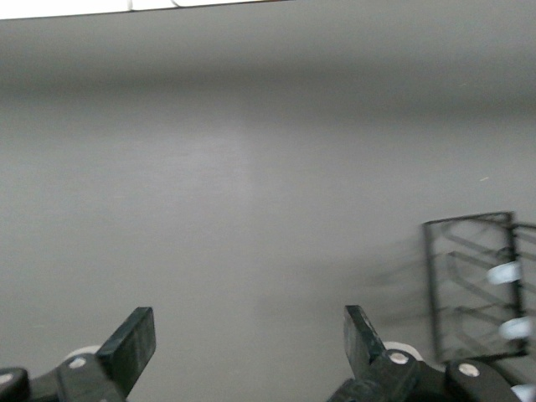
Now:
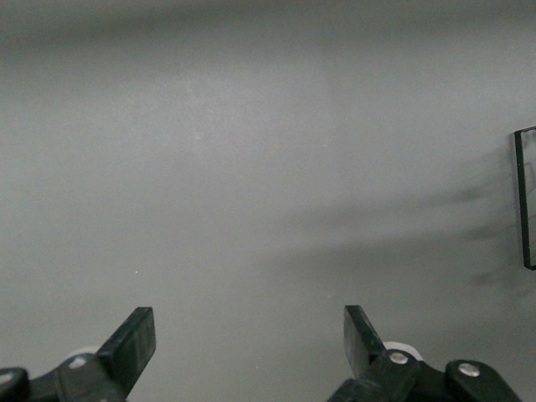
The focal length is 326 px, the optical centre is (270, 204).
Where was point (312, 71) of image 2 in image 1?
[235, 144]
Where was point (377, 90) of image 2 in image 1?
[294, 168]
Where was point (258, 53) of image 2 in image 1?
[186, 122]
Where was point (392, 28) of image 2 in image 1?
[312, 115]
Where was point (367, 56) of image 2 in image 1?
[287, 137]
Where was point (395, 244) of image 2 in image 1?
[303, 322]
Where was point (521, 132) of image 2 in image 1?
[431, 224]
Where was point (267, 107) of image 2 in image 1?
[189, 173]
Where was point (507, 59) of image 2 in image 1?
[418, 155]
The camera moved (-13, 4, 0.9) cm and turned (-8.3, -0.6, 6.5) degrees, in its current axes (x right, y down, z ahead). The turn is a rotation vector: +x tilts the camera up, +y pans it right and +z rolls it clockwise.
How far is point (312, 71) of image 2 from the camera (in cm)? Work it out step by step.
Same point in image 1: (235, 144)
Lens distortion: small
Without the rotation = (235, 144) rotated by (8.3, 0.6, -6.5) degrees = (228, 98)
Parallax in x = 228 - 312 = -84 px
Pixels from centre = 228 - 270 = -42 px
Depth = (focal length * move right - pixels from centre * move ahead) / parallax = (326 * (-13) - (-42) * 0.9) / (-84) = (-4238 - (-37.8)) / (-84) = -4200.2 / (-84) = 50.0 cm
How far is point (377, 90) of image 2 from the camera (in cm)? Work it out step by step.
Same point in image 1: (294, 168)
Lens distortion: small
Without the rotation = (294, 168) rotated by (8.3, 0.6, -6.5) degrees = (291, 116)
Parallax in x = 291 - 377 = -86 px
Pixels from centre = 291 - 270 = 21 px
Depth = (focal length * move right - pixels from centre * move ahead) / parallax = (326 * (-13) - 21 * 0.9) / (-86) = (-4238 - 18.9) / (-86) = -4256.9 / (-86) = 49.5 cm
